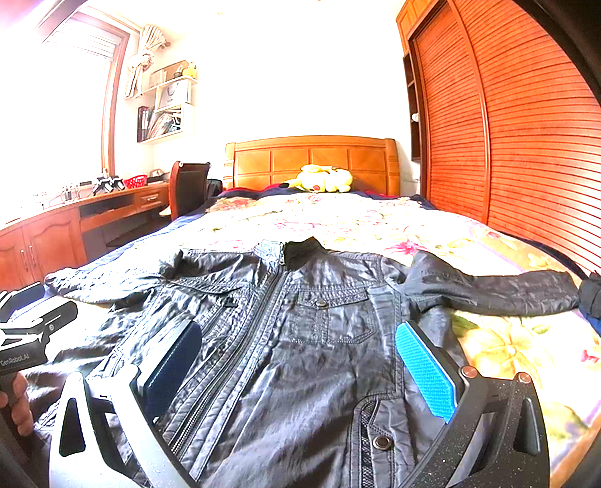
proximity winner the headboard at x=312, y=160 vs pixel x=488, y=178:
Pixel x=488, y=178.
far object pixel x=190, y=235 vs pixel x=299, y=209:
Pixel x=299, y=209.
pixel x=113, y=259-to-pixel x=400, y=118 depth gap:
1.08 meters.
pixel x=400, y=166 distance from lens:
1.77 meters.
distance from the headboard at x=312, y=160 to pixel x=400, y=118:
0.88 meters.
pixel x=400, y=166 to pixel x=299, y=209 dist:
1.17 meters.
